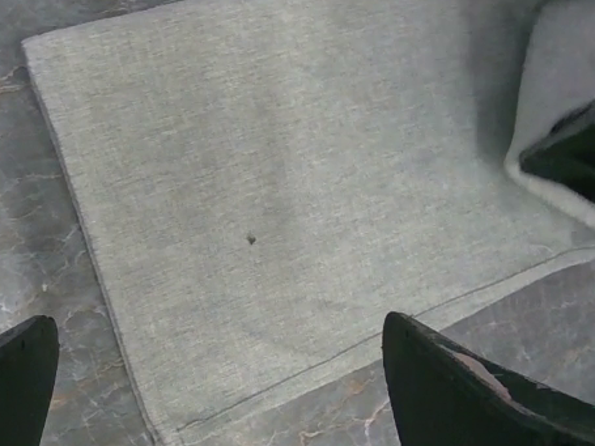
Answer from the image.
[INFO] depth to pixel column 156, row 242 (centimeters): 32.0
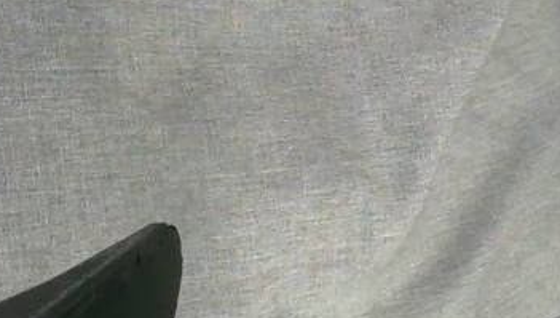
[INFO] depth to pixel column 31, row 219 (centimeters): 27.2
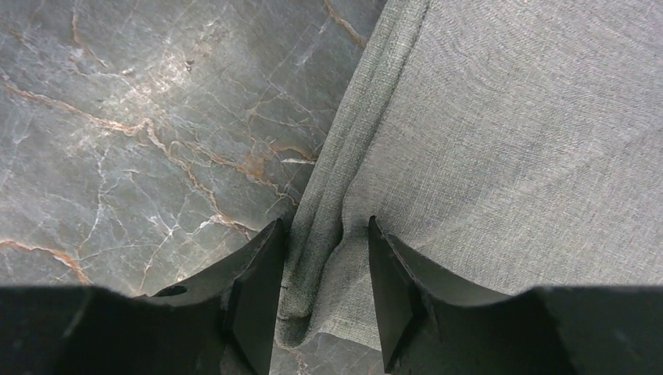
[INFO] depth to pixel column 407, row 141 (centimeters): 15.2
